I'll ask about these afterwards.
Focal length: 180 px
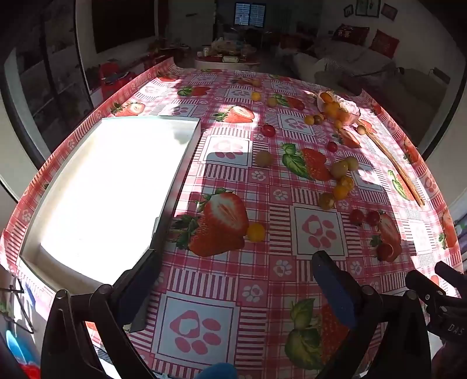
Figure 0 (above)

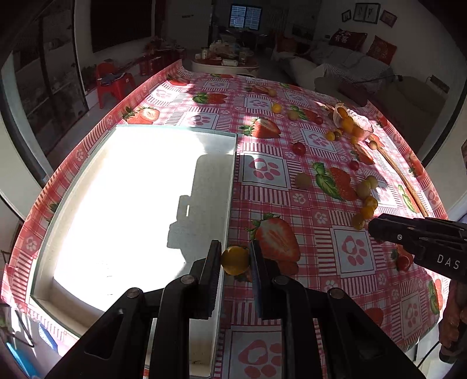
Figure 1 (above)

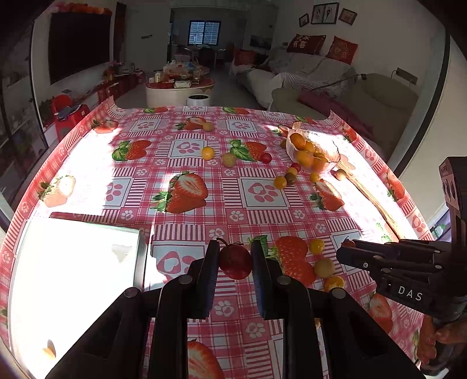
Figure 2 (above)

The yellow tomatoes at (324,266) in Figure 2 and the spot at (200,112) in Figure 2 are 48.8 cm apart.
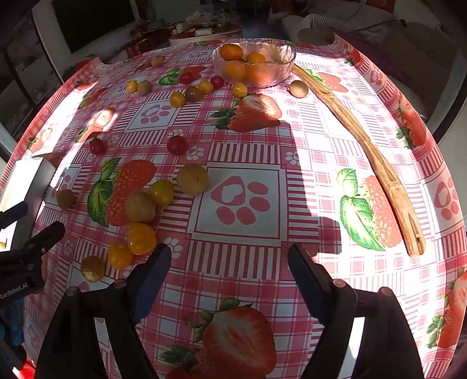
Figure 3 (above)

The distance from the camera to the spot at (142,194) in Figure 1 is 20.4 cm.
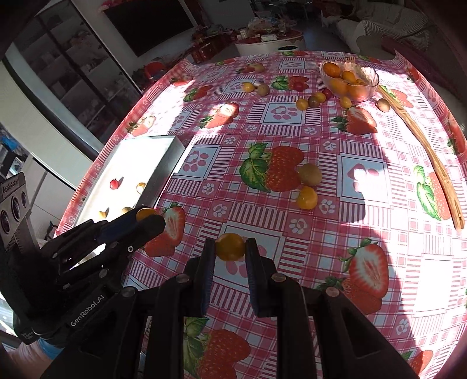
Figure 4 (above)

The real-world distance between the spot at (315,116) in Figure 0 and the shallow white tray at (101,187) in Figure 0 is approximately 41.9 cm.
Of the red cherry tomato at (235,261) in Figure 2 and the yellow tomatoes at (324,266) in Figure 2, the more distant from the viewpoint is the yellow tomatoes.
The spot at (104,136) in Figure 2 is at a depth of 34.5 cm.
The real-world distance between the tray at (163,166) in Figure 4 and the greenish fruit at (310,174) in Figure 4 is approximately 21.7 cm.
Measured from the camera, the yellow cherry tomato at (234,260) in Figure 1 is 10.8 cm away.
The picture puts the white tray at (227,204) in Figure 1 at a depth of 20.4 cm.
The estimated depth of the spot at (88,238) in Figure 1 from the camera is 15.6 cm.
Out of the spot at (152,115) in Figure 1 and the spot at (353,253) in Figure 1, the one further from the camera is the spot at (152,115) in Figure 1.
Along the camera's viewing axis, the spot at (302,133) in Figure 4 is 23.7 cm out.
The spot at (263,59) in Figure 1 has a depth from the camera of 307.6 cm.
